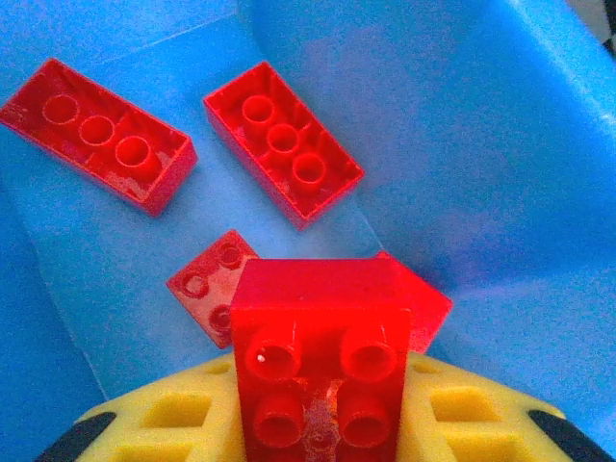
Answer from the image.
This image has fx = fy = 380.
**how far away is the red four-stud lego located at <320, 364> from point <198, 194>**
11.1 cm.

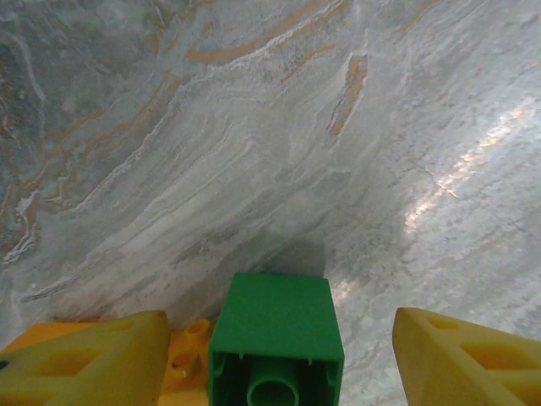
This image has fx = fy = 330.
**how far away is the green lego located at <275, 325> from the orange lego located at <187, 355>**
3.6 cm.

